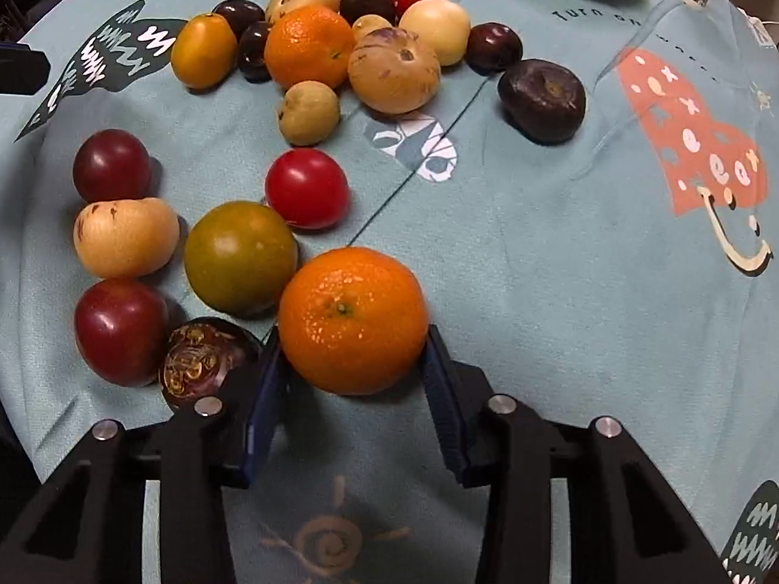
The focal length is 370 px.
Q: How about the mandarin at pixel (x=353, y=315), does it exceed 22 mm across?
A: yep
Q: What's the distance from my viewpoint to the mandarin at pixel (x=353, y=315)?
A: Depth: 96 mm.
